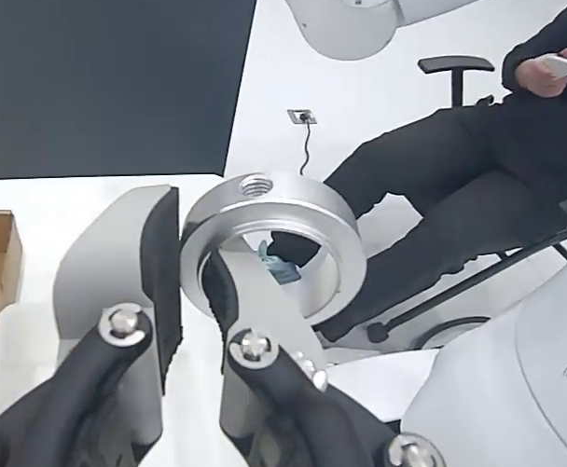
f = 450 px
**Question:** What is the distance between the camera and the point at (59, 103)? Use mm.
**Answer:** Approx. 1093 mm.

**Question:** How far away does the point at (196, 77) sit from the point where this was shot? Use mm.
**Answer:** Approx. 1177 mm.

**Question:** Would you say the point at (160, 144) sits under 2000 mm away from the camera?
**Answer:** Yes.

